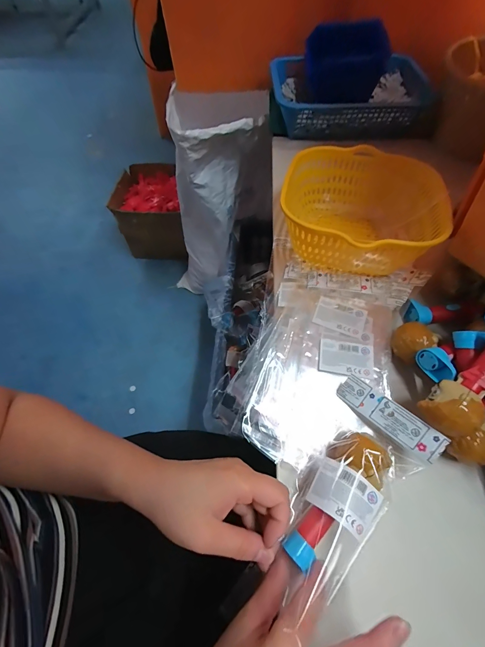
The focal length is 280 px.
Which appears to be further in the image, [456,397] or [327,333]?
[327,333]

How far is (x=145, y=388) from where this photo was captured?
3.520ft

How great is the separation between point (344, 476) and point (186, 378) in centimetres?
88.3

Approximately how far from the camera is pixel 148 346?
121.0 centimetres

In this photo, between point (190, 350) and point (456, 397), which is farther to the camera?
point (190, 350)

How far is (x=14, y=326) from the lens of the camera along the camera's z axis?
48.07 inches

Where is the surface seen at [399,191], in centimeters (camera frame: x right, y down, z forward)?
(21.1, -17.8, 38.4)

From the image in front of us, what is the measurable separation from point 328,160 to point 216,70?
0.66m

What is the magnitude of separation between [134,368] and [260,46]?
110.3 cm

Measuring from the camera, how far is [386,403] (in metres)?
0.28

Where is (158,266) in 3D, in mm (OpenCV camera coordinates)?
(-396, -270, 1341)

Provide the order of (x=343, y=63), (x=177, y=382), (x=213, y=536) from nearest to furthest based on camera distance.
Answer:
(x=213, y=536), (x=343, y=63), (x=177, y=382)

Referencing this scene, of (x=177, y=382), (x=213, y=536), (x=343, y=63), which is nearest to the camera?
(x=213, y=536)

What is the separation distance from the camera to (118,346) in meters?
1.22

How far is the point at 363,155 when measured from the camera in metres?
0.40

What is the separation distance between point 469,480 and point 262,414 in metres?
0.21

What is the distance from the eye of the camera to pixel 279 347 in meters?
0.34

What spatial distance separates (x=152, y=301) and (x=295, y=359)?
3.693 feet

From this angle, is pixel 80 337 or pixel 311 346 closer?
pixel 311 346

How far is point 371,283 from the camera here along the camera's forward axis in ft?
1.21

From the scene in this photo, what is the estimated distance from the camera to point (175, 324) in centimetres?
125.0

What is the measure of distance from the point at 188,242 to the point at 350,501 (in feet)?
3.12

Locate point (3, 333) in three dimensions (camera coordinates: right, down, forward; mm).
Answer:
(-1012, 41, 1207)
